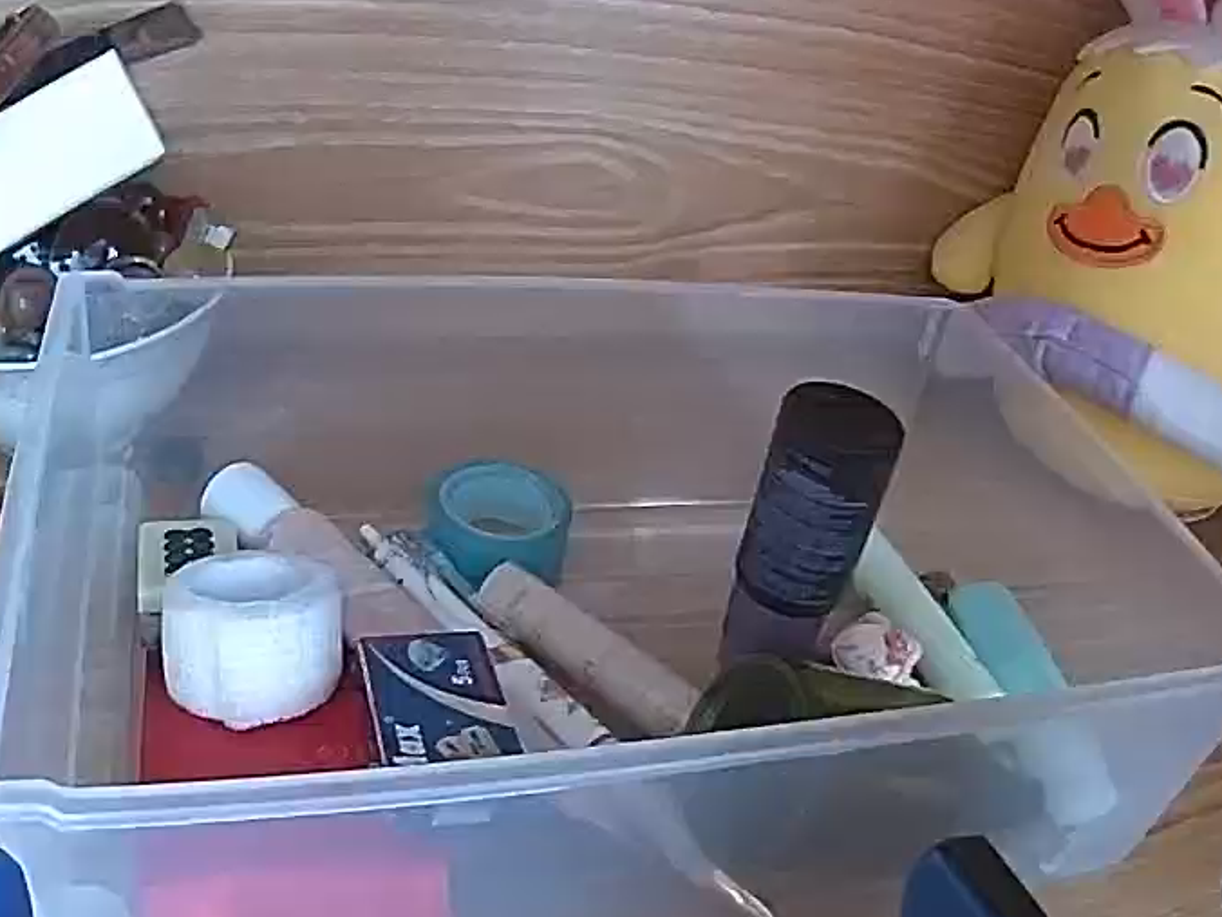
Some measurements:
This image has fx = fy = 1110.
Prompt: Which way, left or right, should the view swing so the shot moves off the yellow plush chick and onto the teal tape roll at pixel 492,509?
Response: left

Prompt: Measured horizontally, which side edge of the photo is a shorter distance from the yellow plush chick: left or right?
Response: right

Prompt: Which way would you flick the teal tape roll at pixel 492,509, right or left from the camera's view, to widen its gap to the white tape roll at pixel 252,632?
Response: right

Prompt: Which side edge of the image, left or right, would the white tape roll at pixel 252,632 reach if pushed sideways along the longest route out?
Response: right

